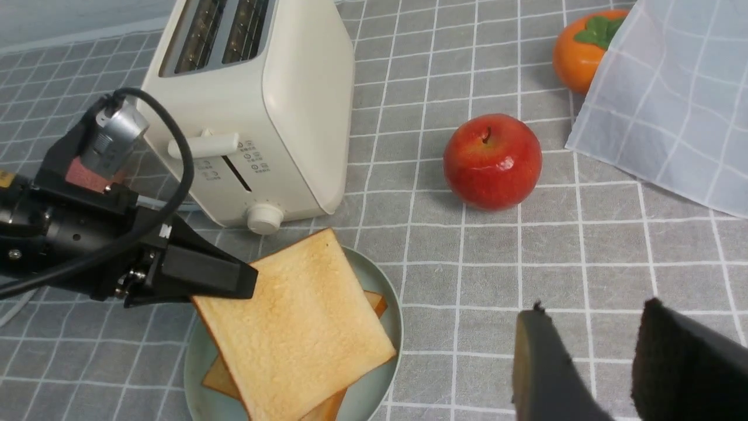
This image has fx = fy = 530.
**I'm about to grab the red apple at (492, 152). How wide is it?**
Somewhere near 7.9 cm.

